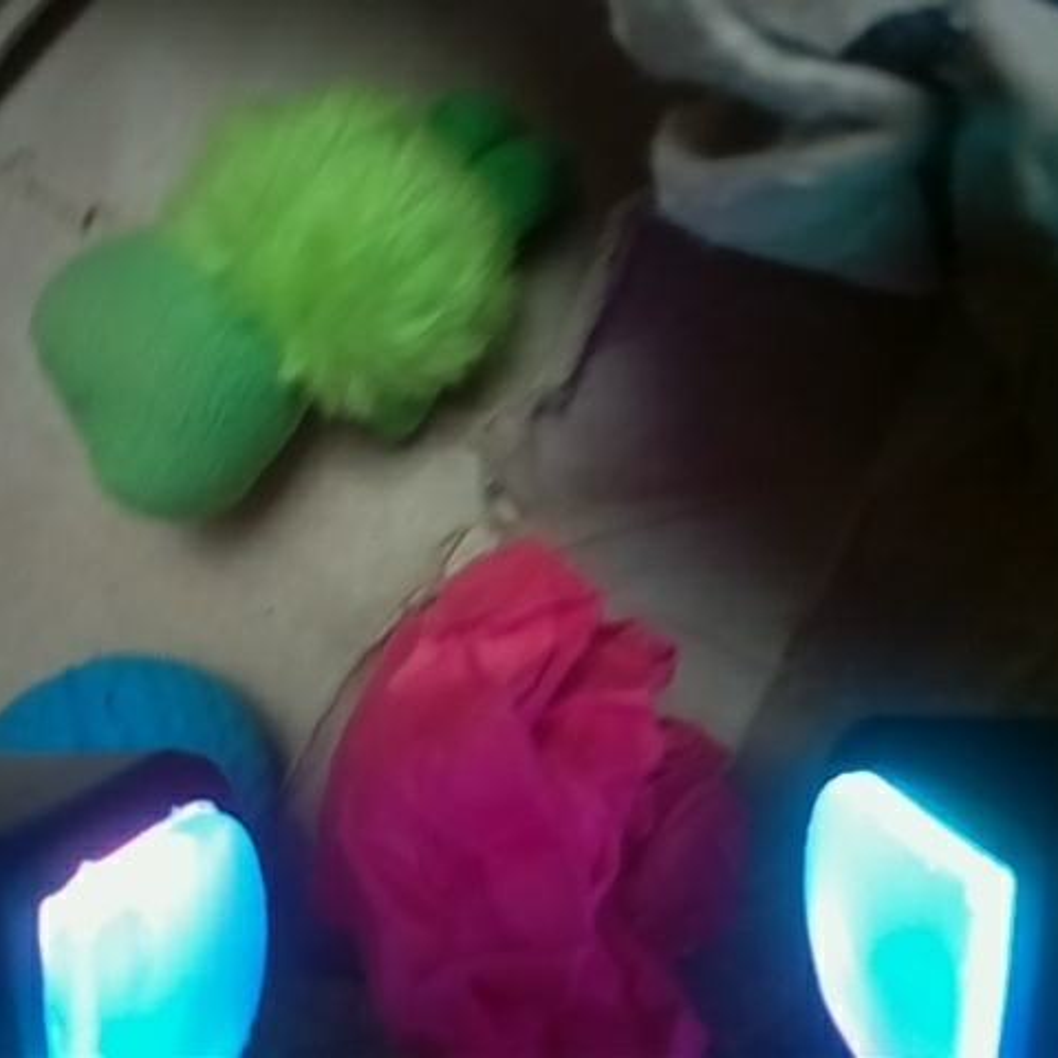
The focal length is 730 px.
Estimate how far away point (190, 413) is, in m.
0.086
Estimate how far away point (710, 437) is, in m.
0.112
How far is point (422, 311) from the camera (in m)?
0.087
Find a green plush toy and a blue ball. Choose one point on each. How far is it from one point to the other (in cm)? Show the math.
Green plush toy: at (327, 265), depth ≈ 8.3 cm
Blue ball: at (124, 704), depth ≈ 9.0 cm
Offset in the image plane ≈ 5.9 cm
Depth offset = 9.0 − 8.3 = 0.7 cm
Straight-line distance = √(offset in the image plane² + depth offset²) = √(5.9² + 0.7²) = 5.9 cm
